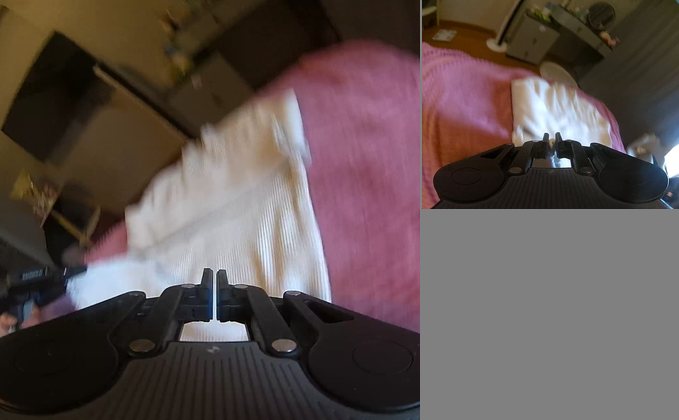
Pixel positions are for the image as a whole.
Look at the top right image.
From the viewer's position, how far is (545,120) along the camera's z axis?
300 millimetres

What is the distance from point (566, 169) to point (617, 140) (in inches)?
22.83

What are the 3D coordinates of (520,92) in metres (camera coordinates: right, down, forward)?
(-0.073, -0.033, 0.284)

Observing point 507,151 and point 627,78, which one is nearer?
point 507,151

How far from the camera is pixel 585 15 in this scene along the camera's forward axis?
3.763ft

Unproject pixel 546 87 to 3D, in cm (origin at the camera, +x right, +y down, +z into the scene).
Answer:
(-1.4, -6.7, 40.5)

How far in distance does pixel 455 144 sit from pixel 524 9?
55.43 inches

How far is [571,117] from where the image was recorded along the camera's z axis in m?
0.399

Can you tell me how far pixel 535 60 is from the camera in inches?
51.05

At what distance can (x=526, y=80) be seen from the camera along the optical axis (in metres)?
0.329

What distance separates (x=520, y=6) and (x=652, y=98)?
163.3 cm

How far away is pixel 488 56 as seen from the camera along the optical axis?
1.024m

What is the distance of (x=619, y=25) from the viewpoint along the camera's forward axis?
4.074 ft

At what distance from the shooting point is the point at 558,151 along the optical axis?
10.0 centimetres

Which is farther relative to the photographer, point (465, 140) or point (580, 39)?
point (580, 39)

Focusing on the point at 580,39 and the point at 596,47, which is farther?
the point at 580,39

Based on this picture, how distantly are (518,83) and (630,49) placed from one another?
1.513 m
